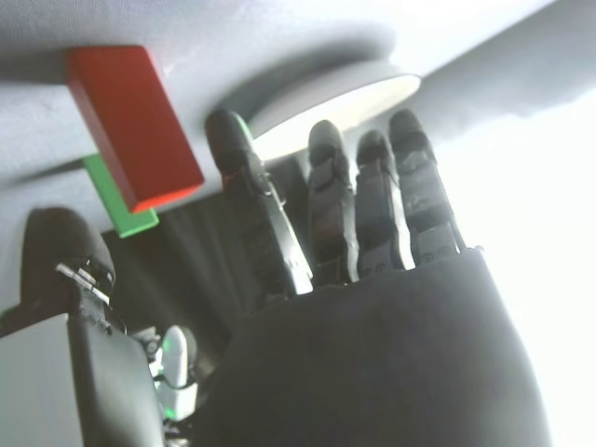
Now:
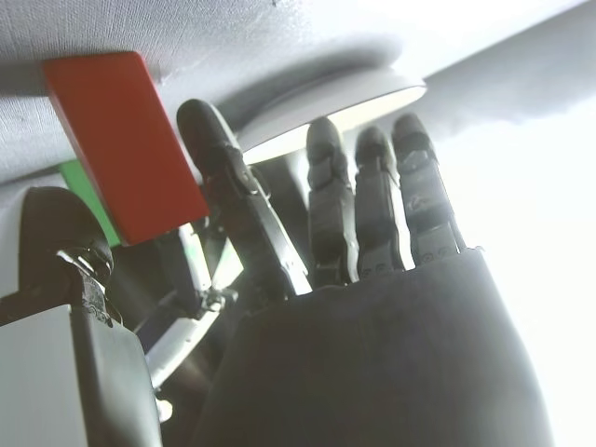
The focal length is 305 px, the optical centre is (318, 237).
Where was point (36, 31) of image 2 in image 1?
[54, 22]
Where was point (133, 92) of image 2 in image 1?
[136, 76]
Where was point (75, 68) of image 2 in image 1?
[88, 56]
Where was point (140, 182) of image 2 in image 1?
[141, 151]
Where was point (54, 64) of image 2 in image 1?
[71, 53]
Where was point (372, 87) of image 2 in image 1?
[363, 75]
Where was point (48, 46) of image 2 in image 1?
[65, 36]
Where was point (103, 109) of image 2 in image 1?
[111, 90]
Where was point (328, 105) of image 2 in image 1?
[322, 95]
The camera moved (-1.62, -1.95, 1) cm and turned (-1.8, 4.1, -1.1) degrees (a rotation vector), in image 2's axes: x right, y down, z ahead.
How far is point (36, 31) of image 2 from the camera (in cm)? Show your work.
In image 1: (54, 22)
Lens distortion: too large to triangulate
Depth ≈ 7.3 cm
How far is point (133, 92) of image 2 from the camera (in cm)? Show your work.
In image 1: (136, 76)
Lens distortion: small
Corrected for the turn = (136, 76) rotated by (1.8, -4.1, 1.1) degrees = (105, 52)
Parallax in y = 52 - 92 = -40 px
Pixels from centre = 52 - 237 = -185 px
Depth = (focal length * move down - pixels from centre * move ahead) / parallax = (305 * (-1.95) - (-185) * 1) / (-40) = (-594.75 - (-185)) / (-40) = -409.75 / (-40) = 10.2 cm
